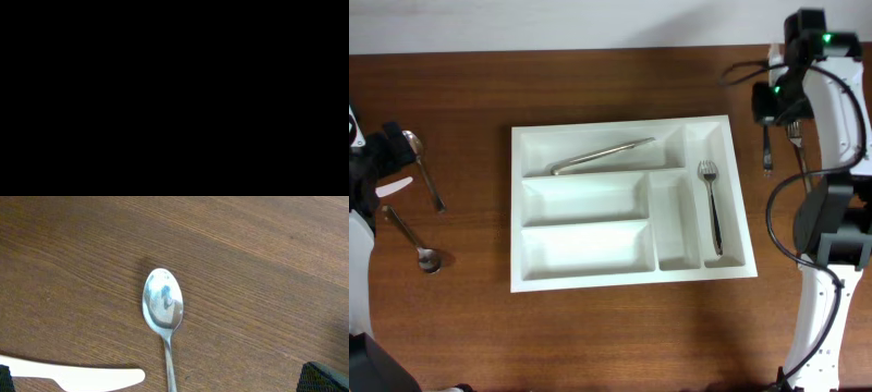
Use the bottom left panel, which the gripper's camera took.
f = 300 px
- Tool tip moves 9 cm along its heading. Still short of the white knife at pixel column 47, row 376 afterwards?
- yep
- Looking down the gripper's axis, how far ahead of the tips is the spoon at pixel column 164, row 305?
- 18 cm along the approach axis.
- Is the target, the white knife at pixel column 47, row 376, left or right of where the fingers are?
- Left, I think.
